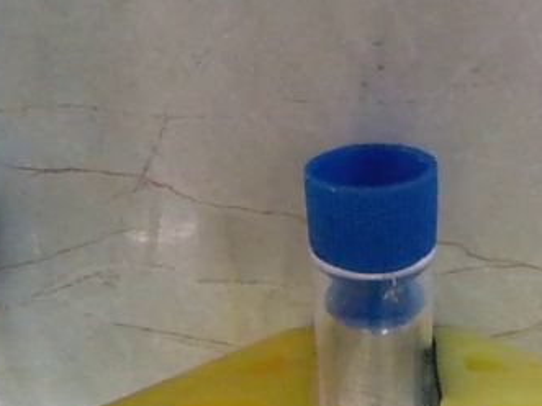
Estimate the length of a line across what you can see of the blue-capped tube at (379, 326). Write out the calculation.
Real span ≈ 1.5 cm
Endpoints: (315, 326), (431, 326)
Span in pixels = 431 − 315 = 116 px
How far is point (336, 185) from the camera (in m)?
0.072
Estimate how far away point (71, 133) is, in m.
0.081
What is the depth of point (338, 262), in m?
0.074
